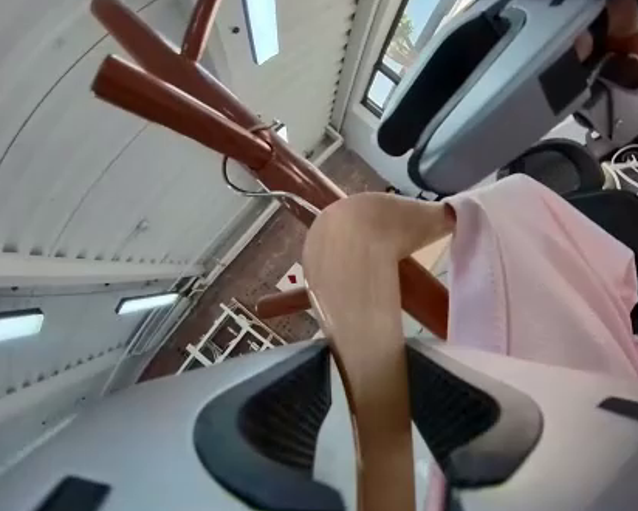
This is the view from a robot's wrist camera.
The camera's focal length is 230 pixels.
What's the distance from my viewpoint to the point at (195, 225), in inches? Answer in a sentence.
Looking through the camera, the point at (195, 225) is about 126.4 in away.
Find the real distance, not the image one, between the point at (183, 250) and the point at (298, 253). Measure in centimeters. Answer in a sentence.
A straight line from the point at (183, 250) to the point at (298, 253) would be 180.0 cm long.
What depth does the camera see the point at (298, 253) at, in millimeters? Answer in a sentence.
From where the picture was taken, the point at (298, 253) is about 4136 mm away.
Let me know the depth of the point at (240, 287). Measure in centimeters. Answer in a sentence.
The point at (240, 287) has a depth from the camera of 407.5 cm.
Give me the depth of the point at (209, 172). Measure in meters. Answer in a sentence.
Measured from the camera, the point at (209, 172) is 2.630 m away.
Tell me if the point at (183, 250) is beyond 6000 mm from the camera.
no
